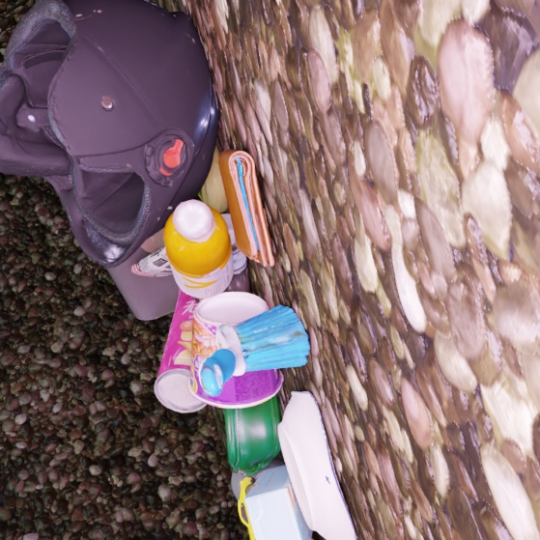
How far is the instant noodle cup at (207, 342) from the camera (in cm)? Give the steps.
Opposite edges: (235, 292), (236, 409)
Real size parallel to the image plane ≈ 13.1 cm
Apparent size = sqrt((236 - 235)^2 + (409 - 292)^2) = 117 px
Focal length ≈ 890 px
Distance = focal length * real size / apparent size = 890 * 13.1 / 117 = 99.6 cm
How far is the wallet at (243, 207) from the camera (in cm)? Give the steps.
Opposite edges: (236, 150), (262, 265)
Real size parallel to the image plane ≈ 11.1 cm
Apparent size = sqrt((262 - 236)^2 + (265 - 150)^2) = 118 px
Distance = focal length * real size / apparent size = 890 * 11.1 / 118 = 83.7 cm
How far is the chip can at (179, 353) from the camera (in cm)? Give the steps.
Opposite edges: (180, 293), (190, 413)
Real size parallel to the image plane ≈ 15.4 cm
Apparent size = sqrt((190 - 180)^2 + (413 - 293)^2) = 120 px
Distance = focal length * real size / apparent size = 890 * 15.4 / 120 = 114.2 cm
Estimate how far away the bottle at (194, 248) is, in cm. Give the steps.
Opposite edges: (198, 200), (198, 298)
Real size parallel to the image plane ≈ 10.2 cm
Apparent size = 298 - 200 = 98 px
Distance = focal length * real size / apparent size = 890 * 10.2 / 98 = 92.6 cm
